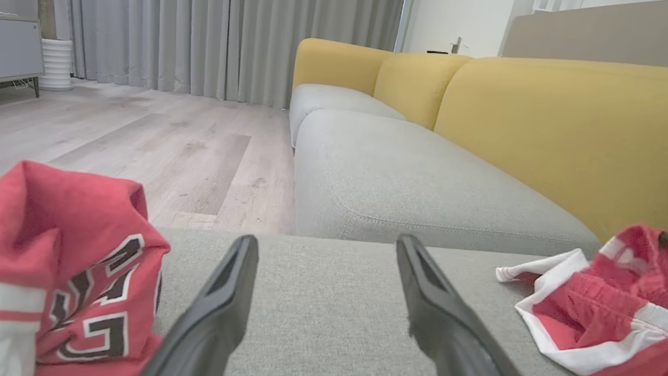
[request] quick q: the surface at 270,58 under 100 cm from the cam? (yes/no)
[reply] No.
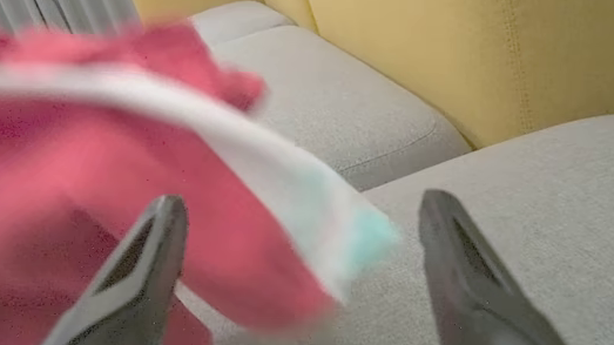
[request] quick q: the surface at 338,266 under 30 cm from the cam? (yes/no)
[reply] Yes.
